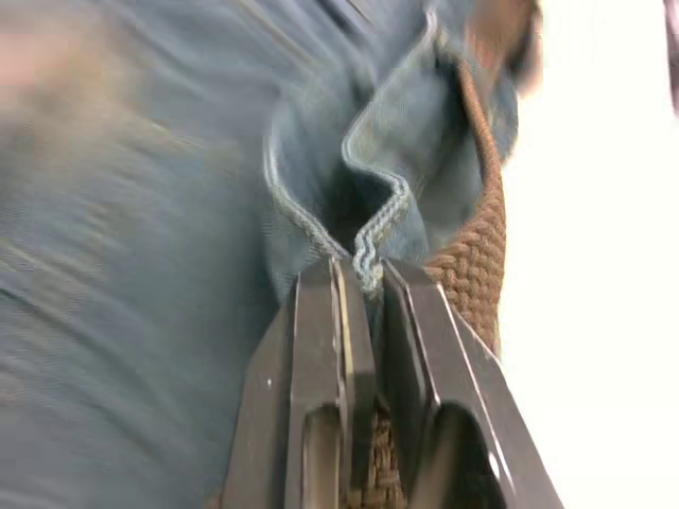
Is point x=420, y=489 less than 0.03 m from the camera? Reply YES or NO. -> NO.
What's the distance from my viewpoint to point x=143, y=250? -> 0.163 m.
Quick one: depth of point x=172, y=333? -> 0.153 m.
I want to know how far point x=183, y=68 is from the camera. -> 0.197 m.
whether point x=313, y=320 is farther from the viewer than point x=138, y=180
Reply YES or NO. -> NO.
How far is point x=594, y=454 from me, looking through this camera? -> 0.173 m.
